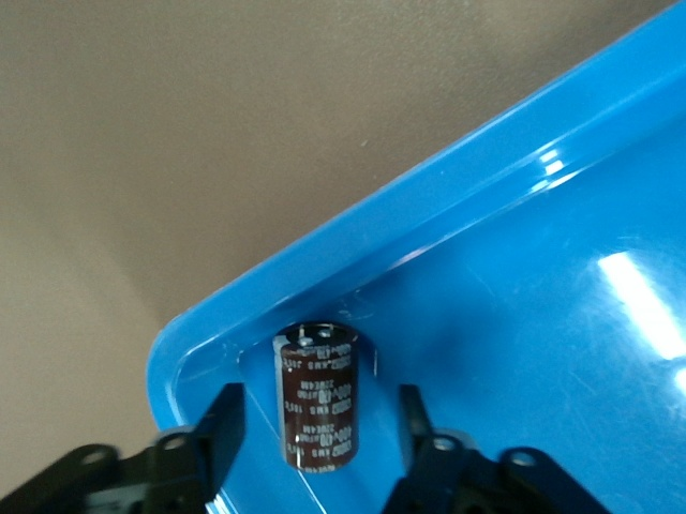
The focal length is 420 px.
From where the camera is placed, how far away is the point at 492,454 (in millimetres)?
153

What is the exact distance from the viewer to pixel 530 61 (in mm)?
124

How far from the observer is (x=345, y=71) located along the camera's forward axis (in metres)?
0.141

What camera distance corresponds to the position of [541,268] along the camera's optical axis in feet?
0.438

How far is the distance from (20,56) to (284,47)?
0.414 ft

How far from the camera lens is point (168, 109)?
16.4 centimetres

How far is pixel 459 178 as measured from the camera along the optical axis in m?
0.105

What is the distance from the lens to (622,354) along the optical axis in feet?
0.432

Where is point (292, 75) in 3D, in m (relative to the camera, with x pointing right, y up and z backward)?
(-0.019, 0.066, -0.147)

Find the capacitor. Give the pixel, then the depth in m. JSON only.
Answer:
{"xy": [318, 410], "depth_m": 0.139}

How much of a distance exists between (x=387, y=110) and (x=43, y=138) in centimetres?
15.8

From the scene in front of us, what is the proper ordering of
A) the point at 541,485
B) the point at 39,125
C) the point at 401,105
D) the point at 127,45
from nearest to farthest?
the point at 541,485 < the point at 401,105 < the point at 127,45 < the point at 39,125

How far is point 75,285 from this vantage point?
19.9cm

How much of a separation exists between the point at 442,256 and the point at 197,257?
0.331 ft

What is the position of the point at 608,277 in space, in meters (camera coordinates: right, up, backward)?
(0.081, -0.005, -0.128)

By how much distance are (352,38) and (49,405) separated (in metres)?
0.239

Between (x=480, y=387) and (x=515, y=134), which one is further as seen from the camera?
(x=480, y=387)

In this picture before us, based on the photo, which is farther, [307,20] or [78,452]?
[307,20]
